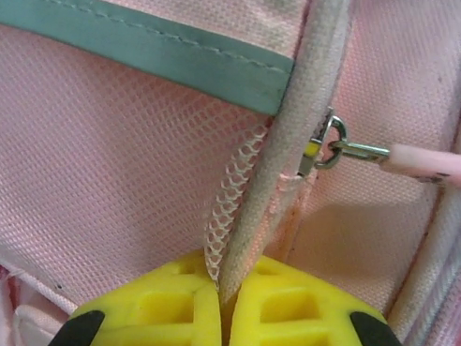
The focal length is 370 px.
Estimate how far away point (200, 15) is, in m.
0.08
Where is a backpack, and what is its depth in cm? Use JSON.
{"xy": [131, 75], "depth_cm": 9.5}
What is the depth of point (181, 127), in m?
0.09
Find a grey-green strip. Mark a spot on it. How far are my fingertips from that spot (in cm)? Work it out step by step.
Where the fingertips would meet: pixel (219, 274), depth ≈ 9.4 cm
Grey-green strip: pixel (245, 75), depth ≈ 7.7 cm
Ahead = object depth − fingertip depth = 7.7 − 9.4 = -1.7 cm
Right of the fingertips ≈ 0.5 cm
Down from the fingertips ≈ -4.7 cm
Distance = √(ahead² + right² + down²) = √((-1.7)² + 0.5² + (-4.7)²) = 5.0 cm
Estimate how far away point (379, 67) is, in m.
0.09
